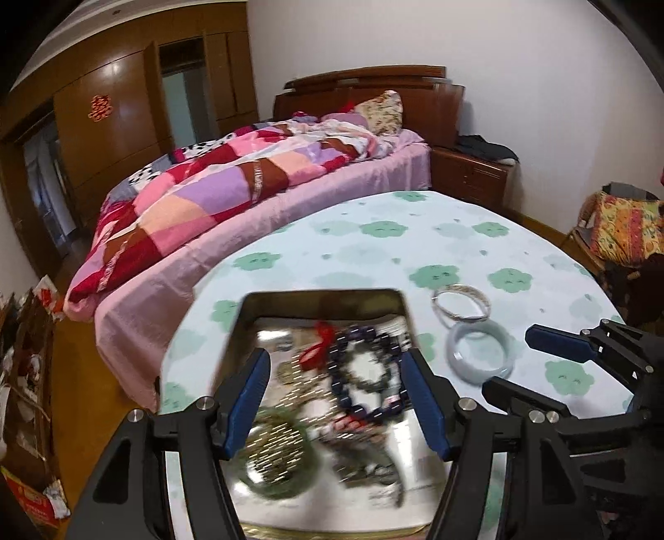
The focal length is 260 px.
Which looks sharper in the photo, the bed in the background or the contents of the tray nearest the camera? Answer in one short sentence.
The bed in the background looks sharper than the contents of the tray.
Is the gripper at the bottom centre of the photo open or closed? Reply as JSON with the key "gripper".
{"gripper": "open"}
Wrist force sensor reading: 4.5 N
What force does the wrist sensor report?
4.5 N
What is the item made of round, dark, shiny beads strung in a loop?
A beaded bracelet
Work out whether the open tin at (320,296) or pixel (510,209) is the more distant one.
pixel (510,209)
